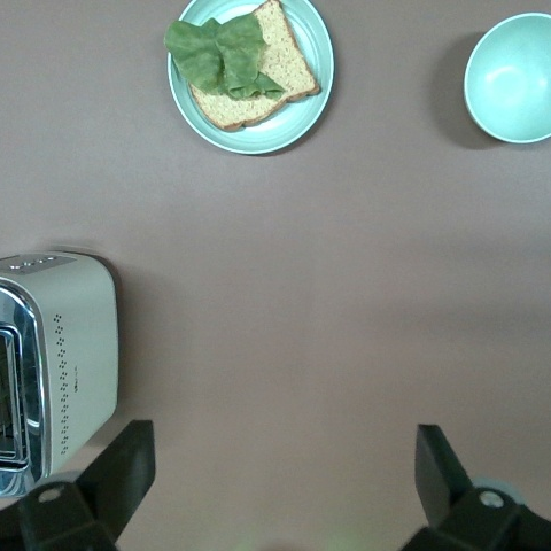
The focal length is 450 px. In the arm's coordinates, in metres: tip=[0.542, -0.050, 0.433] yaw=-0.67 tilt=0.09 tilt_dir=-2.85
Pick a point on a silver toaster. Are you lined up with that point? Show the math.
Silver toaster: pixel (29, 374)
Spot straight below the gripper: (323, 273)
Offset right in the image ~ -0.299 m
Offset up in the image ~ -0.076 m
Image right, in the arm's axes = (cos(yaw), sin(yaw)) = (cos(-0.67), sin(-0.67)) = (0.784, -0.621)
Image up, in the arm's axes = (-sin(yaw), cos(yaw)) = (0.621, 0.784)
Move = offset right * image right + offset up * image up = -0.299 * (0.784, -0.621) + (-0.076) * (0.621, 0.784) = (-0.282, 0.126) m
Goal = tip + move = (0.542, -0.050) + (-0.282, 0.126) = (0.260, 0.076) m
Length of the move = sqrt((-0.282)**2 + 0.126**2) = 0.309 m
Lined up (within 0.02 m)? 0.309 >= 0.02, so no
